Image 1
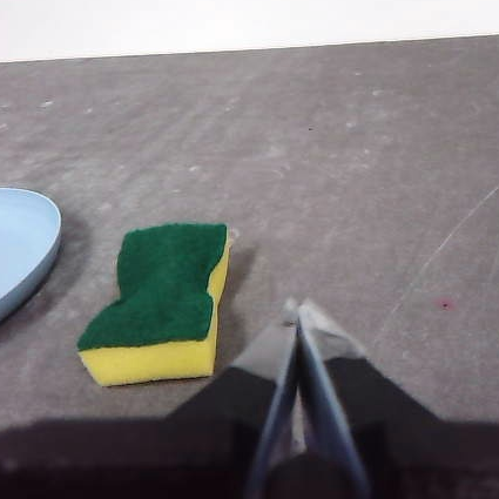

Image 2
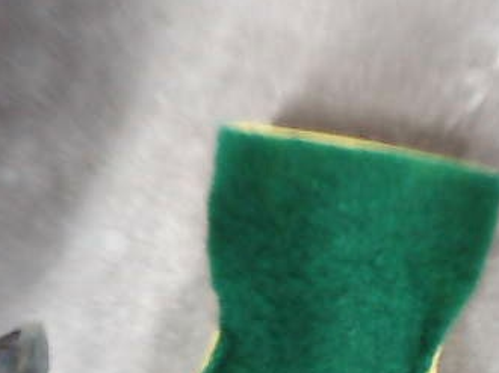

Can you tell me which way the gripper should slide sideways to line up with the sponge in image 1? left
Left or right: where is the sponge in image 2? right
